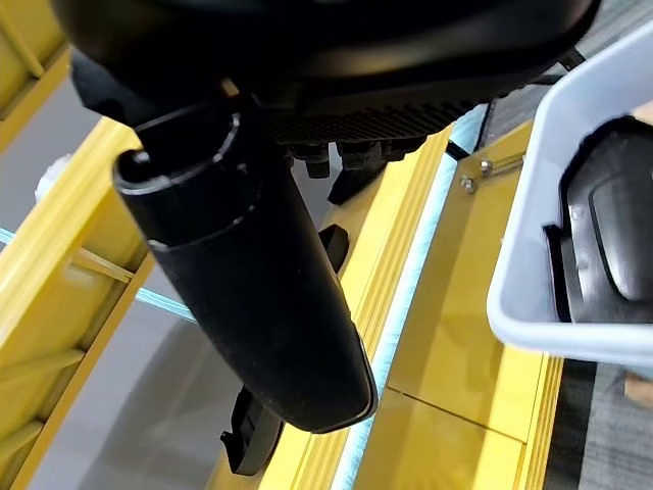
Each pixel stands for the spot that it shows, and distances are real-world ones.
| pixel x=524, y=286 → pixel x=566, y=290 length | 5.7cm |
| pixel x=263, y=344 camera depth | 7.3cm |
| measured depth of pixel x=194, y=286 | 6.4cm |
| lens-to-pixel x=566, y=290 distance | 37.9cm |
